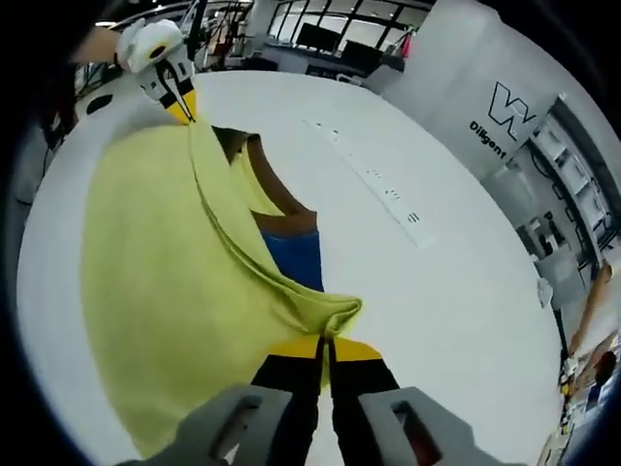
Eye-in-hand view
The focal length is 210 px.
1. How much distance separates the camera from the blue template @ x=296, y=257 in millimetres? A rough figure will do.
Around 158 millimeters.
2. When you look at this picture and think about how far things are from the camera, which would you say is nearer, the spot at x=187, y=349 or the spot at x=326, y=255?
The spot at x=187, y=349 is in front.
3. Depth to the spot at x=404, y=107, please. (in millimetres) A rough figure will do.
Estimated at 1959 millimeters.
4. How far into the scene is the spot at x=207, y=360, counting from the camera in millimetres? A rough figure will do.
Looks like 99 millimeters.
